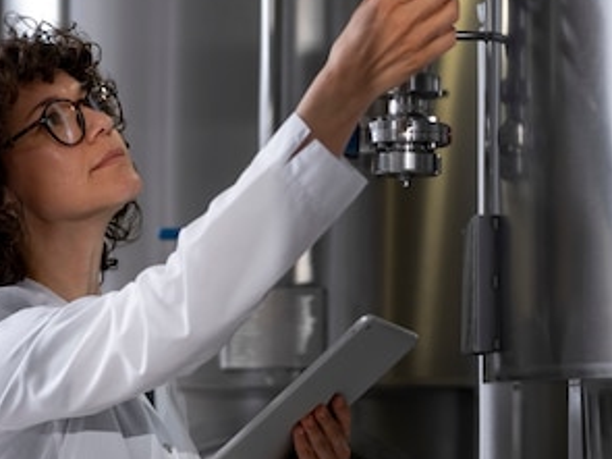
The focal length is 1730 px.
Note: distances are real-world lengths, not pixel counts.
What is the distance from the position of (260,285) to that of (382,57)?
7.1 inches

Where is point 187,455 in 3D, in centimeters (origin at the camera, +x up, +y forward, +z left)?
(-20, 153, 10)

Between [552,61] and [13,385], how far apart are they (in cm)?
47

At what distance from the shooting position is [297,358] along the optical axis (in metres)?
1.97

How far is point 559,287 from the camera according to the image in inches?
47.6

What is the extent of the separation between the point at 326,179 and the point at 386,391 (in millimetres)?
846

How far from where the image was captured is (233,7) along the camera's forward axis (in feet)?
6.69

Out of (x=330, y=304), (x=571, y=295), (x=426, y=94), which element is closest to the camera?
(x=571, y=295)

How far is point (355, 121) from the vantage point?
4.04 feet

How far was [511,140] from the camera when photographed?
1.37 m

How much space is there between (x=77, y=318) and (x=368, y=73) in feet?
0.92

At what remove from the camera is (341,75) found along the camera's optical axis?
3.97 ft

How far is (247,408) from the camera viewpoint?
205cm

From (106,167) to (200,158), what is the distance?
1.88 feet

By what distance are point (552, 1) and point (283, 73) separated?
0.78 m

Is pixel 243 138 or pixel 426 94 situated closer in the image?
pixel 426 94

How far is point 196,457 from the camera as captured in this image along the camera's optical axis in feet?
5.04

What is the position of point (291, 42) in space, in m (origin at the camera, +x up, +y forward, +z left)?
(0.21, 2.01, 0.02)

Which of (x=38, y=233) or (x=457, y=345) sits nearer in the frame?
(x=38, y=233)

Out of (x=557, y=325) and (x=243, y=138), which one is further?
(x=243, y=138)

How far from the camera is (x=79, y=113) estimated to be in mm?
1478

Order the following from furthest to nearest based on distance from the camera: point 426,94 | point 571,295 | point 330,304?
point 330,304
point 426,94
point 571,295

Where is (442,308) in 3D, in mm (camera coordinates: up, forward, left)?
(-91, 1992, -158)
